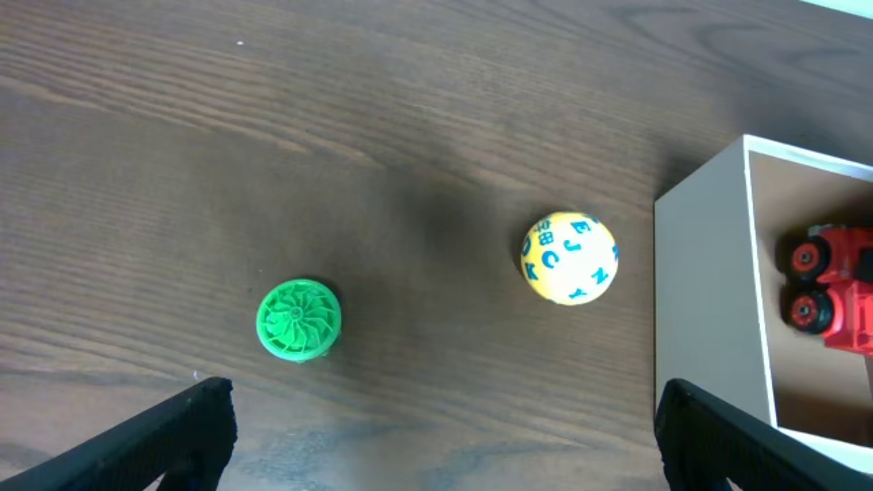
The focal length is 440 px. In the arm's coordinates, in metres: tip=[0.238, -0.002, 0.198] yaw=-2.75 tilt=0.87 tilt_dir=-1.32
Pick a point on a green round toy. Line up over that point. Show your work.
Green round toy: pixel (298, 321)
Going straight down, the gripper lands at: (384, 421)
Gap right in the picture: about -0.058 m
Gap up in the picture: about 0.058 m
Picture right, in the arm's axes = (cos(yaw), sin(yaw)) = (cos(-2.75), sin(-2.75)) = (-0.924, -0.382)
Picture up, in the arm's axes = (-sin(yaw), cos(yaw)) = (0.382, -0.924)
Move = gap right * picture right + gap up * picture up = -0.058 * (-0.924, -0.382) + 0.058 * (0.382, -0.924) = (0.076, -0.031) m
Target = tip + move = (0.238, -0.002) + (0.076, -0.031) = (0.314, -0.033) m
Distance to move = sqrt(0.076^2 + (-0.031)^2) = 0.082 m
Lined up already (within 0.02 m)? 0.082 >= 0.02, so no
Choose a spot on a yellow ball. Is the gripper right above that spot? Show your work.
Yellow ball: pixel (568, 247)
Going straight down, the gripper lands at: (384, 421)
Gap right in the picture: about 0.108 m
Gap up in the picture: about 0.104 m
Picture right, in the arm's axes = (cos(yaw), sin(yaw)) = (cos(-2.75), sin(-2.75)) = (-0.924, -0.382)
Picture up, in the arm's axes = (-sin(yaw), cos(yaw)) = (0.382, -0.924)
Move = gap right * picture right + gap up * picture up = 0.108 * (-0.924, -0.382) + 0.104 * (0.382, -0.924) = (-0.060, -0.137) m
Target = tip + move = (0.238, -0.002) + (-0.060, -0.137) = (0.178, -0.139) m
Distance to move = sqrt((-0.060)^2 + (-0.137)^2) = 0.150 m
Lined up (within 0.02 m)? 0.150 >= 0.02, so no
